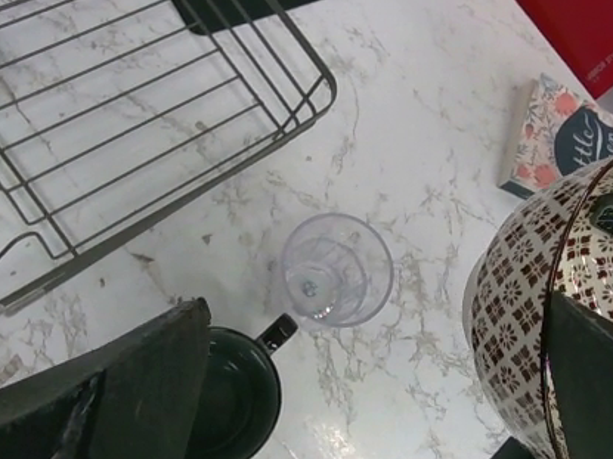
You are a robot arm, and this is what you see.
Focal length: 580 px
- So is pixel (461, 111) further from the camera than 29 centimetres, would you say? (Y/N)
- Y
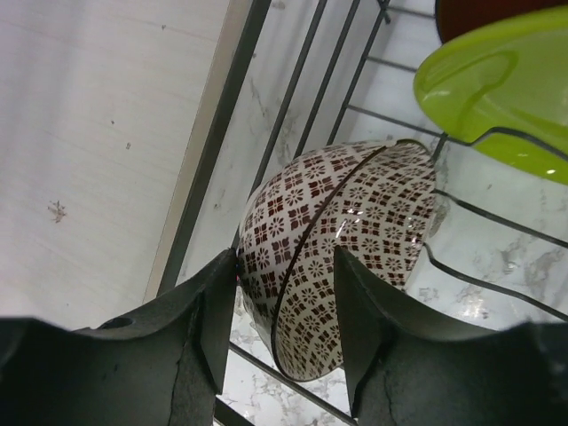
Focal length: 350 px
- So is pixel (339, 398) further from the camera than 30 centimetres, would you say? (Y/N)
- N
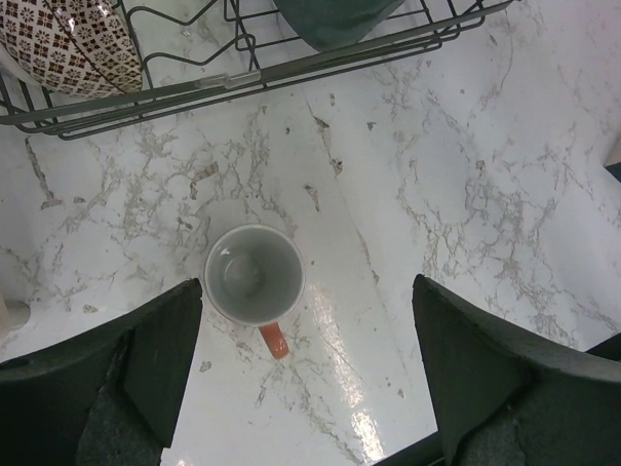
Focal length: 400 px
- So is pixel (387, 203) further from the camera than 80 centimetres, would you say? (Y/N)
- N
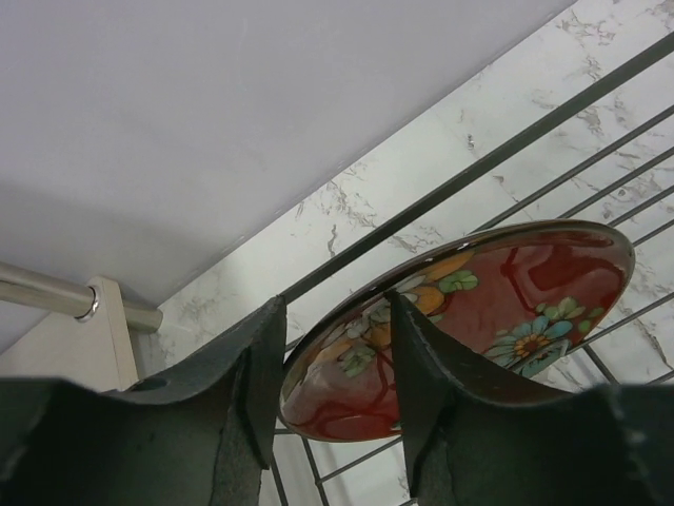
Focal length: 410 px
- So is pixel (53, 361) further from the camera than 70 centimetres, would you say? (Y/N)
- N
